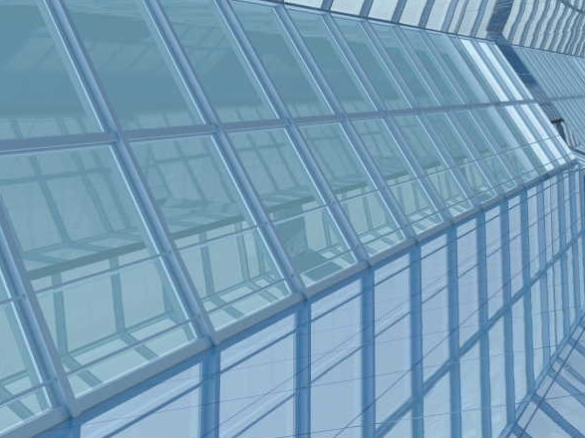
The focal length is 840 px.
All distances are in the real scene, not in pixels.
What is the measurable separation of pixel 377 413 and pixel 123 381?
354cm

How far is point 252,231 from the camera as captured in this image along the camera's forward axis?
129 ft

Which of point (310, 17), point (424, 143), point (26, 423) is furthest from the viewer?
point (310, 17)

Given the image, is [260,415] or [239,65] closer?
[260,415]

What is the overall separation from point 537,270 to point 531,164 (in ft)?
51.8

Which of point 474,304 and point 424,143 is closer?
point 474,304

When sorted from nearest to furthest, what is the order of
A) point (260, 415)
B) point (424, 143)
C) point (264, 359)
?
point (260, 415) → point (264, 359) → point (424, 143)

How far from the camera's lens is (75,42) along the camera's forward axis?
30.8 ft

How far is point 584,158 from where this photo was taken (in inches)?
941

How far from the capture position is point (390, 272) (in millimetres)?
11075

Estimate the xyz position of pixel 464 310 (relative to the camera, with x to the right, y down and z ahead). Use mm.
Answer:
(1326, 653, 7030)

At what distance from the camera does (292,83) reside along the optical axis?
37212 millimetres

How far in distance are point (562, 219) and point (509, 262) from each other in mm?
3032

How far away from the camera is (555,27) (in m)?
24.6

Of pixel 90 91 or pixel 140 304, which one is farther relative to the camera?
pixel 140 304

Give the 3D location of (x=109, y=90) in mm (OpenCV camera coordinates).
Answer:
(-9961, -6768, 46109)

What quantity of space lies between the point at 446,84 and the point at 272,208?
9281mm

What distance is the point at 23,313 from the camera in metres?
7.36

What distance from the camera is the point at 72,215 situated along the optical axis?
4823 centimetres

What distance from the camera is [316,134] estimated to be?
1408 inches

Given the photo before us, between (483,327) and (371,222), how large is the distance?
91.3 feet

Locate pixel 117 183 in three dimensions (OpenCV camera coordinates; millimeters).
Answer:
(-9168, -1866, 45932)

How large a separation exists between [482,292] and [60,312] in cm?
4423
